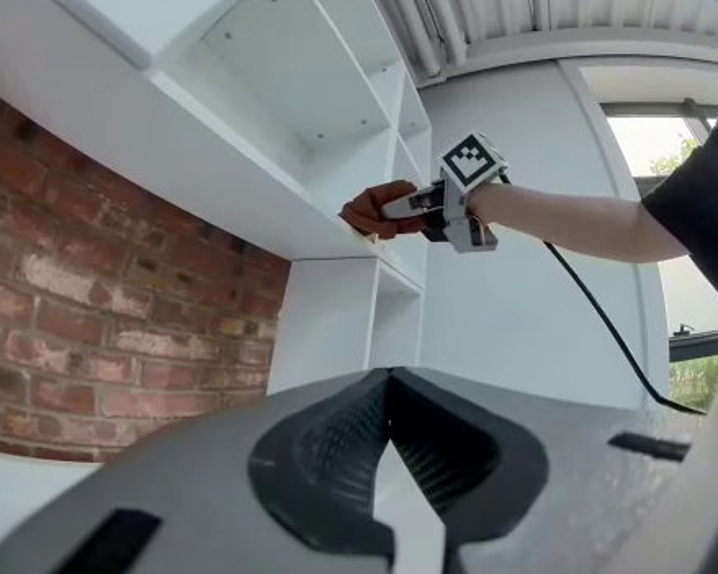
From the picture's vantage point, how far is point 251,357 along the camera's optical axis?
58.1cm

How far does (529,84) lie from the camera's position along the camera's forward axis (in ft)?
3.15

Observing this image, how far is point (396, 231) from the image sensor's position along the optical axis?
1.229ft

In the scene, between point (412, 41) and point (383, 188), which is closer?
point (383, 188)

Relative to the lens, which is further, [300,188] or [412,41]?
[412,41]

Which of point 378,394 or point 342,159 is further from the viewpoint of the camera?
point 342,159

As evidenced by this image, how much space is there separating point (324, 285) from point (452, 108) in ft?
4.72

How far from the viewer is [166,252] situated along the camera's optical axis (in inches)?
15.83

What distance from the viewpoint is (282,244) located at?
471mm

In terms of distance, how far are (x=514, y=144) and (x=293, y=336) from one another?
51.51 inches

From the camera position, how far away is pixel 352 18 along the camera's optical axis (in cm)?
44.3

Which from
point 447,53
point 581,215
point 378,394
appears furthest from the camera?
point 447,53

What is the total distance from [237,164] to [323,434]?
0.26 metres

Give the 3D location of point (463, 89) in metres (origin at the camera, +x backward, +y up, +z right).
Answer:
(-1.190, 1.270, 0.666)

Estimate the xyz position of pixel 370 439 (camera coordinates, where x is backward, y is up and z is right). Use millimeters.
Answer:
(-98, -64, 4)

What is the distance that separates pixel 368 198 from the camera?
367mm

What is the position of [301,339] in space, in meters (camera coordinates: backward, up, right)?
(-0.500, -0.107, -0.115)

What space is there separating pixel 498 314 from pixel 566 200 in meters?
0.76

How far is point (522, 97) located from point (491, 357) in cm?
143.0

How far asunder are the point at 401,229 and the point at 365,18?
644 millimetres

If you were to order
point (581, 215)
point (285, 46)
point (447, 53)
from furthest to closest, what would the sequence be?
point (447, 53), point (285, 46), point (581, 215)

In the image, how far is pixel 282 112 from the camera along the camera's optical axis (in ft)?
1.62

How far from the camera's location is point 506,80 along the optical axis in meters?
1.04
